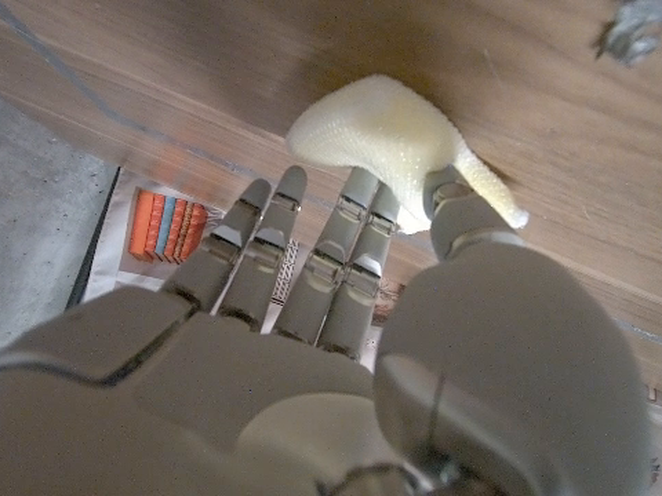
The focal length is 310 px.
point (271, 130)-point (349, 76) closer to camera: point (349, 76)
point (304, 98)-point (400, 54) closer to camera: point (400, 54)
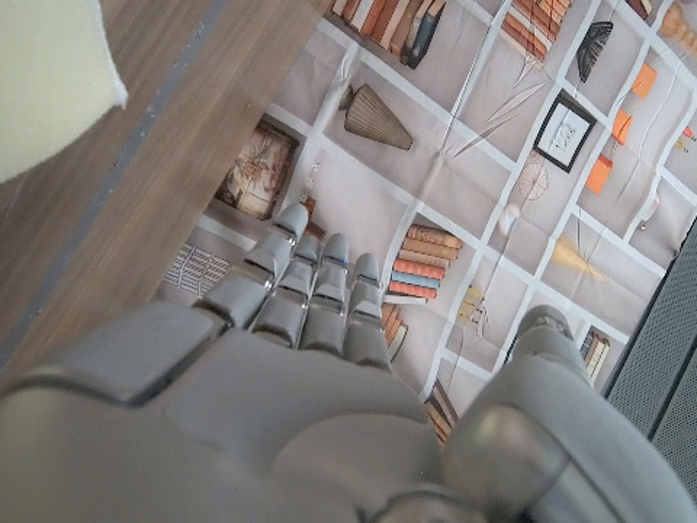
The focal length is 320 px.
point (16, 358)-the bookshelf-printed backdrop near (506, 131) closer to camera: point (16, 358)
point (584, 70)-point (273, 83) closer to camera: point (273, 83)
